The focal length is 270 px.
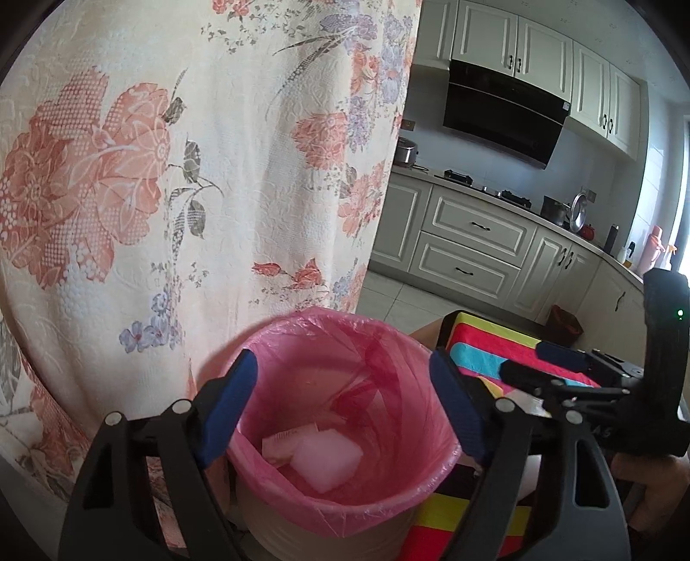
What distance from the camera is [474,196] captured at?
1.446 m

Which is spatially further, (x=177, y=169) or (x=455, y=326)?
(x=455, y=326)

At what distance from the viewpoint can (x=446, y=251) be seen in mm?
1666

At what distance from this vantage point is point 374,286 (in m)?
1.819

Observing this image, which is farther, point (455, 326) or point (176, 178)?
point (455, 326)

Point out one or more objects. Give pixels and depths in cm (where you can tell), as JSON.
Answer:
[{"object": "trash bin", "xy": [340, 431]}, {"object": "pink plastic bag", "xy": [388, 345], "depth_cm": 32.6}, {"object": "floral cloth", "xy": [151, 172], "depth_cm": 9.6}, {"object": "black range hood", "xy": [504, 112], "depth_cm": 134.7}]

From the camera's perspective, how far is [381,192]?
21.57 inches

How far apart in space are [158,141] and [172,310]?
0.328ft

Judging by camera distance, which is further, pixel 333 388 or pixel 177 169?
pixel 333 388

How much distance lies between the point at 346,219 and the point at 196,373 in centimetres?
31.4

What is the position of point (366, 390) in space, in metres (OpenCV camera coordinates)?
(0.034, 0.156, 0.371)

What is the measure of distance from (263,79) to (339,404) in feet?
1.401

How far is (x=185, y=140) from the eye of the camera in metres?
0.134

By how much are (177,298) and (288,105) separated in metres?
0.187

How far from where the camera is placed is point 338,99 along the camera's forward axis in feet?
0.704

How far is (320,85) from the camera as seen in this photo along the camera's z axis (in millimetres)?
197

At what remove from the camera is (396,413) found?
0.336 m

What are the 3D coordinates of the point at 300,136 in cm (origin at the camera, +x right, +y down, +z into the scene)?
(-3.9, -13.8, 21.8)
